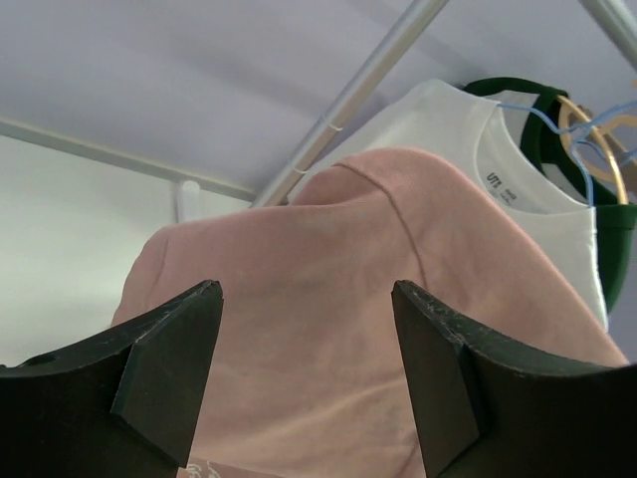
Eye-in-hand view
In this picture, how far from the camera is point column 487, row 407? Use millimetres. Depth: 67 mm.
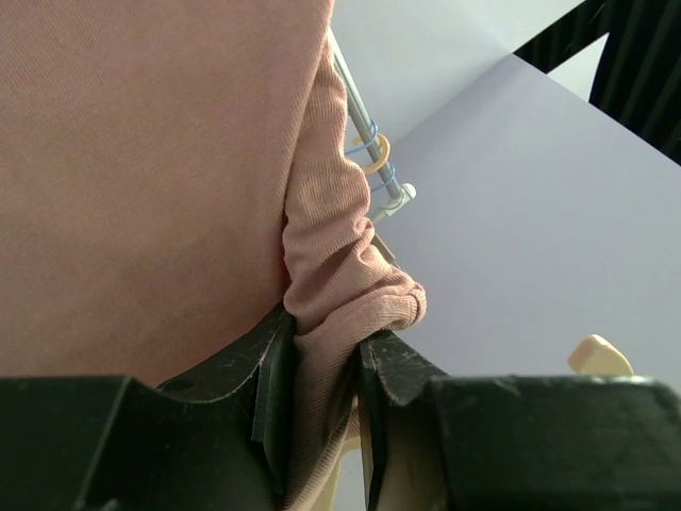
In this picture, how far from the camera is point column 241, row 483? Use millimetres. Depth: 68 mm.
